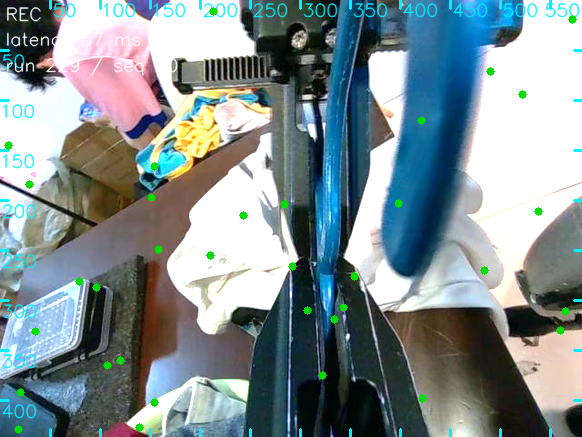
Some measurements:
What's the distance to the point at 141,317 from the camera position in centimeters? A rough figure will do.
It's roughly 49 centimeters from the lens.
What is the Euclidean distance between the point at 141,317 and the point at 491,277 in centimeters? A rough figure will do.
Just about 42 centimeters.
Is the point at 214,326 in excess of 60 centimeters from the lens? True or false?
False.
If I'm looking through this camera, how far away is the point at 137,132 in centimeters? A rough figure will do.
Around 105 centimeters.
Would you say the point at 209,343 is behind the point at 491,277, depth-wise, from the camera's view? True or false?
True.
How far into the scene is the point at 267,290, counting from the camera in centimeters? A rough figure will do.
The camera is 33 centimeters from the point at 267,290.
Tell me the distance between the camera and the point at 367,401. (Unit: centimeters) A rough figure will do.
The depth is 6 centimeters.
